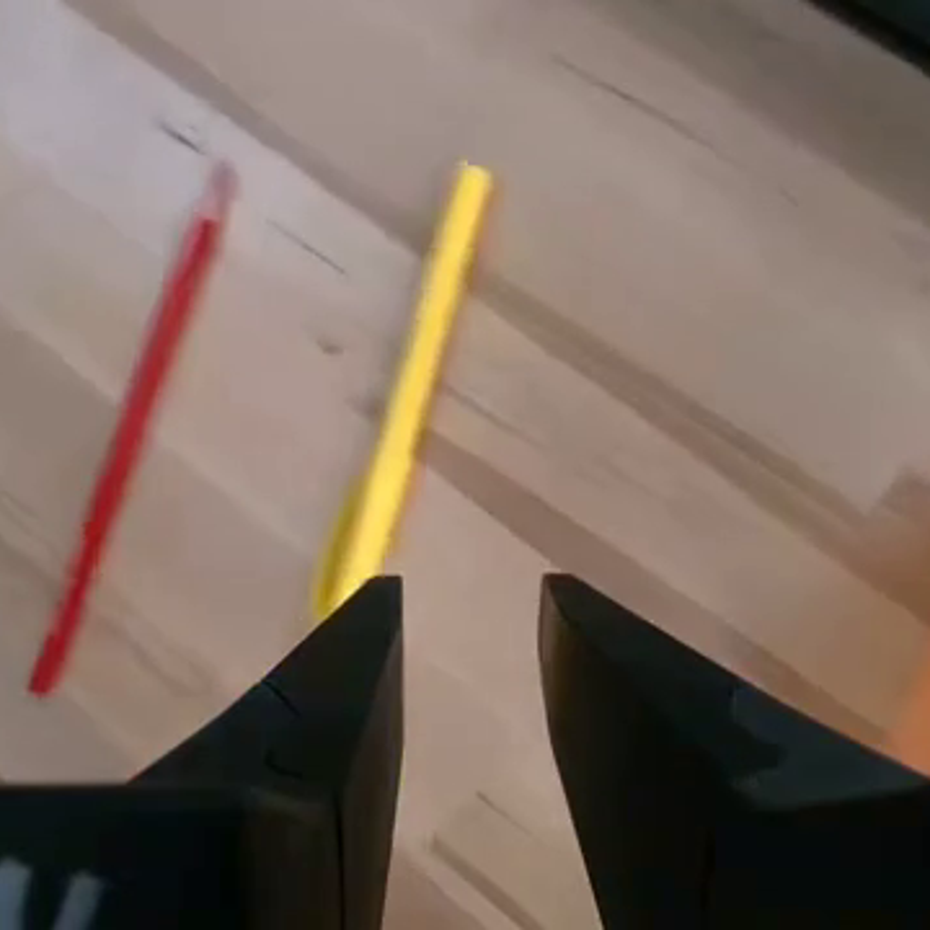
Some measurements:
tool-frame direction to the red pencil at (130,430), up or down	down
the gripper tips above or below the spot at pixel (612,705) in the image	above
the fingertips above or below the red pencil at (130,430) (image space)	below
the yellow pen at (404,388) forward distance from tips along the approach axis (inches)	4.7
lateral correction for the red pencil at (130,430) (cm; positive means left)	+9.2
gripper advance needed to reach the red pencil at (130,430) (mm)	144
